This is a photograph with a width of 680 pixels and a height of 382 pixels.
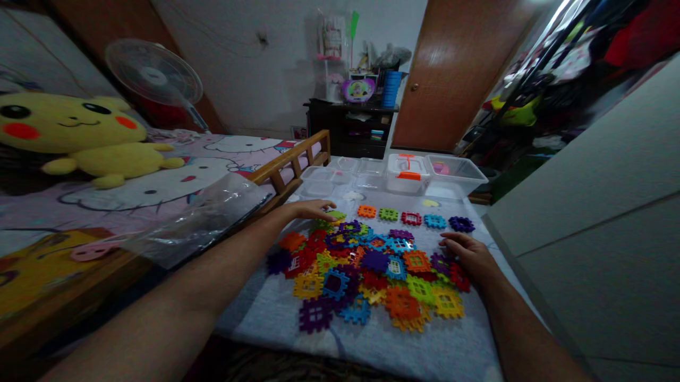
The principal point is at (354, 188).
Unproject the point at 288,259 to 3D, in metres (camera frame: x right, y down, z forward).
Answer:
(-0.141, 0.202, 0.353)

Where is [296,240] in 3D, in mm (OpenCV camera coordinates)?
(-139, 168, 398)

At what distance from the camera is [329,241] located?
375mm

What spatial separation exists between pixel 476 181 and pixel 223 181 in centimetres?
73.7

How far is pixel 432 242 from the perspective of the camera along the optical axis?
420mm

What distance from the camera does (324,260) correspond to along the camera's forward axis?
32.3cm

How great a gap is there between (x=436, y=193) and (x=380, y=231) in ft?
1.035

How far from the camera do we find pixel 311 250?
1.156ft

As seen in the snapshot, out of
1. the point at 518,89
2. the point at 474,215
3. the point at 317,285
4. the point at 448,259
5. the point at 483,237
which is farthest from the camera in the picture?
the point at 518,89

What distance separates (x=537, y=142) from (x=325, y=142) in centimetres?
135.1

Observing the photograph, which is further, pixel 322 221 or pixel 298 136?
pixel 298 136

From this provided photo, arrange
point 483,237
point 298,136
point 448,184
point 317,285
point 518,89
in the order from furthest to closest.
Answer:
1. point 298,136
2. point 518,89
3. point 448,184
4. point 483,237
5. point 317,285

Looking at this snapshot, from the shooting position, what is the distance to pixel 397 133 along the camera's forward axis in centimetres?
241.9

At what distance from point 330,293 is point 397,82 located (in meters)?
1.954

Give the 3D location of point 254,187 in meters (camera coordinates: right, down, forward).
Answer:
(-0.293, -0.003, 0.486)

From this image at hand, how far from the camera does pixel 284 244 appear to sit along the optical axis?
389 mm

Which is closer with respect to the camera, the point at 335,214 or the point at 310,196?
the point at 335,214

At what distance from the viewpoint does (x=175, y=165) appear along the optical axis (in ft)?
2.662

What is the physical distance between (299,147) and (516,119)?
1.689 m

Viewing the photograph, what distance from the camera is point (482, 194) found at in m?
1.522

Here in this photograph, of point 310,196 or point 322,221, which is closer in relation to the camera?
point 322,221

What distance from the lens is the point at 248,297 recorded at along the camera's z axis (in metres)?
0.300

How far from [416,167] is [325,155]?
68.6 cm
